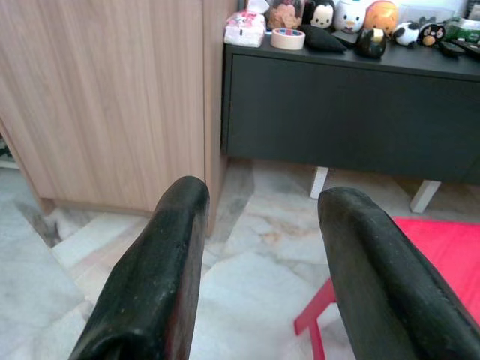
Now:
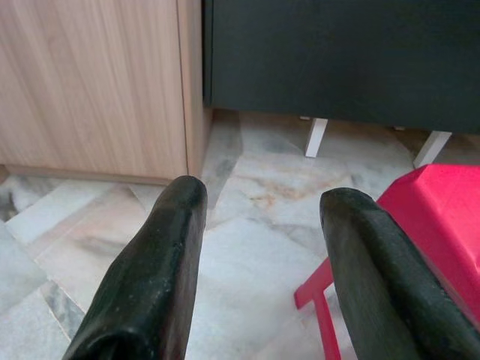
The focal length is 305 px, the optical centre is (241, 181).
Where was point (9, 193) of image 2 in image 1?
[55, 223]
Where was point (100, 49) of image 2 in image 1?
[143, 115]
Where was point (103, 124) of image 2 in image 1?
[138, 170]
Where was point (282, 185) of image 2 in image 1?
[287, 223]
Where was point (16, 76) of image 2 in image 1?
[75, 133]
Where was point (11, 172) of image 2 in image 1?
[57, 204]
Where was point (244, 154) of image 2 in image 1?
[255, 193]
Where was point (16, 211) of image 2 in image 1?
[60, 239]
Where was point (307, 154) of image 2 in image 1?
[312, 196]
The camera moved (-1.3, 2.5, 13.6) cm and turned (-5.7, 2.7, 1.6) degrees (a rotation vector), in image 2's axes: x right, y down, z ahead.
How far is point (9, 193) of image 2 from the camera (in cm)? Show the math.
Match in image 1: (55, 223)
Lens distortion: small
With the camera's turn undone = (55, 223) rotated by (5.7, -2.7, -1.6) degrees = (37, 199)
Disparity in x = 37 − 9 = 28 px
Pixels from centre = 37 − 241 = -204 px
Depth = (focal length × move right − pixels from centre × move ahead) ÷ disparity = (305 × (-1.3) − (-204) × 13.6) ÷ 28 = (-396.5 − (-2774.4)) ÷ 28 = 2377.9 ÷ 28 = 84.9 cm
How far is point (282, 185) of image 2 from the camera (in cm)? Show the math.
Match in image 1: (287, 223)
Lens distortion: small
With the camera's turn undone = (287, 223) rotated by (5.7, -2.7, -1.6) degrees = (273, 191)
Disparity in x = 273 − 282 = -9 px, too small to triangulate
Depth ≈ 95.6 cm
